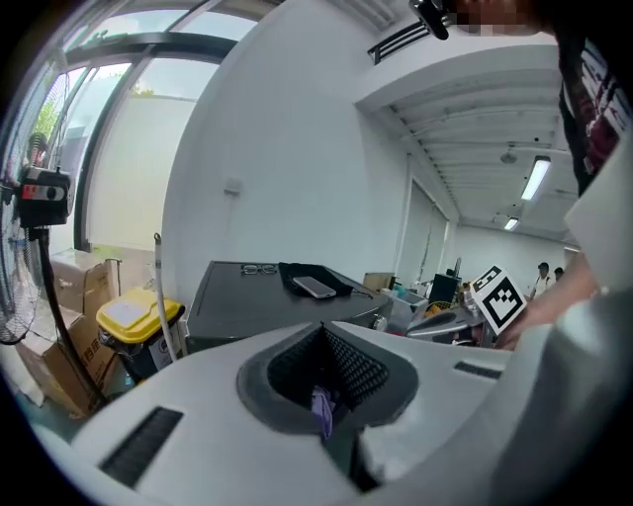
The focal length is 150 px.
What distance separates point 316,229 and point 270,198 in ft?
1.36

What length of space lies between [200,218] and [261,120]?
729mm

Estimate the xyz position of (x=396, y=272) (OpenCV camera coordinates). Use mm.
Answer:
(1107, 313, 1983)

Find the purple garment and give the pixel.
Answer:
(322, 407)

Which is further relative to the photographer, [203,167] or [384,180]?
[384,180]

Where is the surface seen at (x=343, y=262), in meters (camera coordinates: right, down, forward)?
(0.236, 0.113, 1.385)

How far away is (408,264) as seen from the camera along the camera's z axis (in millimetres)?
2500

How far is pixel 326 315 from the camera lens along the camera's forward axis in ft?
1.12

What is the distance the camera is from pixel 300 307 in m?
0.36

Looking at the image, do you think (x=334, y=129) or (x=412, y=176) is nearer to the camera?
(x=334, y=129)

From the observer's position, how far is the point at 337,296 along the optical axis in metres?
0.46

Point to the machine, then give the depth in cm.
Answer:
(246, 302), 33.2 cm

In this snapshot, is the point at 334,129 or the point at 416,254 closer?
the point at 334,129

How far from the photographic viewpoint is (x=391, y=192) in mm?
1621

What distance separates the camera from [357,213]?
4.469 ft

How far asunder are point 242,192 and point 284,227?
13.82 inches

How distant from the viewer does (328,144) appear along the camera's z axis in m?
1.05

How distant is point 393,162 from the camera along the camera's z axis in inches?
61.48

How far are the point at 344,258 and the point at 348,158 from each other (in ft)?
2.97
